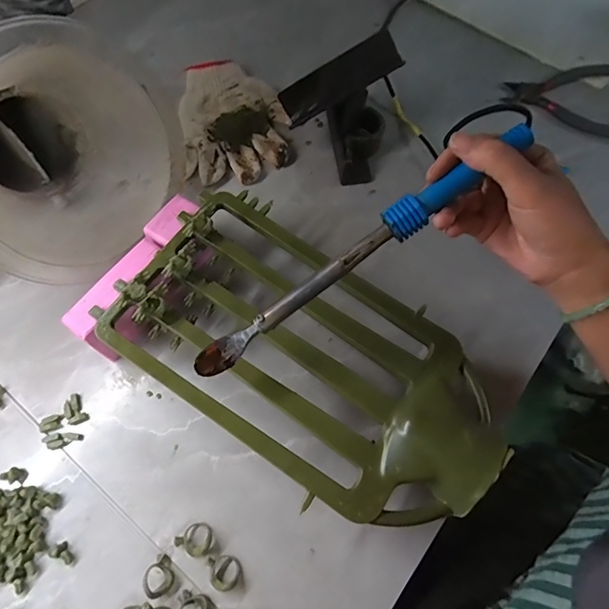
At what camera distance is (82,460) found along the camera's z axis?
0.401 m

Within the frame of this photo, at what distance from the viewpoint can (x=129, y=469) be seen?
39.8 cm

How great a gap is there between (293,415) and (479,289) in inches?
9.70

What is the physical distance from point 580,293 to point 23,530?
0.482 metres

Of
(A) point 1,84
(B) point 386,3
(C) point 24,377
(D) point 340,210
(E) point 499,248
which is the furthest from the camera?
(B) point 386,3

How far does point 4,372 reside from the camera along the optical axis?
0.437 metres

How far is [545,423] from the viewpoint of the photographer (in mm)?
1104

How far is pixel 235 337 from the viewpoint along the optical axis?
0.338 metres

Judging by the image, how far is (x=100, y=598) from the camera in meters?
0.355

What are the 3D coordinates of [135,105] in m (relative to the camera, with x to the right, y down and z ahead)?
(-0.167, -0.197, 0.434)

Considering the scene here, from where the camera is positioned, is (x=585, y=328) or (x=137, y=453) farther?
(x=137, y=453)

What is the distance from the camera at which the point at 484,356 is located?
447mm

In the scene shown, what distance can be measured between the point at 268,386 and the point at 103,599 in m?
0.215

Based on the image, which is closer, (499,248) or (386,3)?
(499,248)

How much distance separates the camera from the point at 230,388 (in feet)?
1.389

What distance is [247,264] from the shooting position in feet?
1.333

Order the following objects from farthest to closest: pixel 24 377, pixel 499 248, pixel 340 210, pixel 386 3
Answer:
pixel 386 3 → pixel 340 210 → pixel 24 377 → pixel 499 248

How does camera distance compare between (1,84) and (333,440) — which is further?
(1,84)

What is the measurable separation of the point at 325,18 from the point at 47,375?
66.1 cm

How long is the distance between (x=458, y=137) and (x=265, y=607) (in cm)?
38.4

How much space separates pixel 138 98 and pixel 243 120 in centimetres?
16.9

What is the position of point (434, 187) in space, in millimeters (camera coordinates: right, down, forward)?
(92, -84, 313)

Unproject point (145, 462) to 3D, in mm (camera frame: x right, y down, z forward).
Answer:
(-145, 144, 401)
